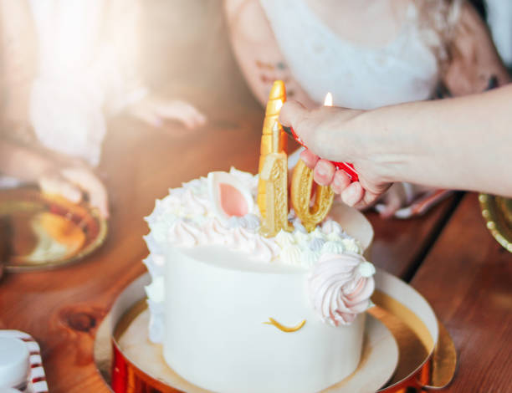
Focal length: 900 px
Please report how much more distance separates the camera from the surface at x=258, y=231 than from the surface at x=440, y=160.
107 mm

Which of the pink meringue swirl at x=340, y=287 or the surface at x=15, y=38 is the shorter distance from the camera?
the pink meringue swirl at x=340, y=287

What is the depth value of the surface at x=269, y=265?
714 mm

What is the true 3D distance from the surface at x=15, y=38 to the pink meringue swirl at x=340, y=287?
442 mm

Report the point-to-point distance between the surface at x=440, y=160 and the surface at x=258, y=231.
176 mm

